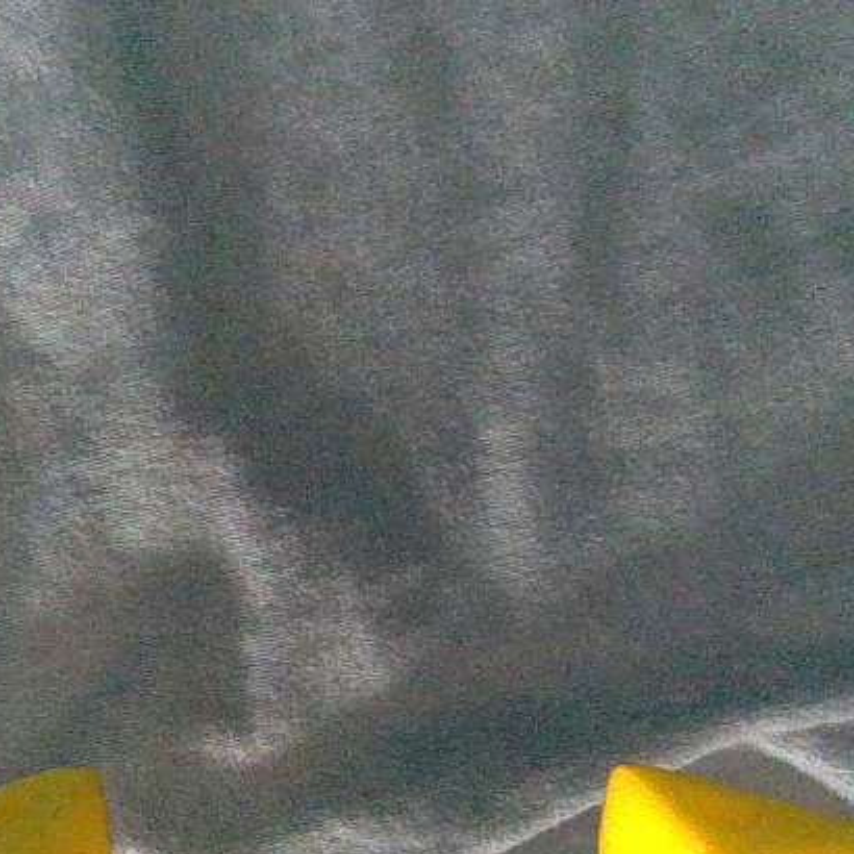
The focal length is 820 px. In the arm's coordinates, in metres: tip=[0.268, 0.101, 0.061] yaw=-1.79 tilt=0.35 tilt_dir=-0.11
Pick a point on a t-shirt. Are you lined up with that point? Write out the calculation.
T-shirt: pixel (361, 417)
Going straight down, the gripper lands at: (365, 677)
Error right in the image ≈ 0.000 m
Error up in the image ≈ 0.045 m
Image right, in the arm's axes = (cos(yaw), sin(yaw)) = (cos(-1.79), sin(-1.79)) = (-0.217, -0.976)
Image up, in the arm's axes = (-sin(yaw), cos(yaw)) = (0.976, -0.217)
Move = error right × image right + error up × image up = 0.000 × (-0.217, -0.976) + 0.045 × (0.976, -0.217) = (0.044, -0.010) m
New position = tip + move = (0.268, 0.101) + (0.044, -0.010) = (0.312, 0.091) m
Length of the move = √(0.044² + (-0.010)²) = 0.045 m
Lined up (within 0.02 m)? 0.045 ≥ 0.02, so no
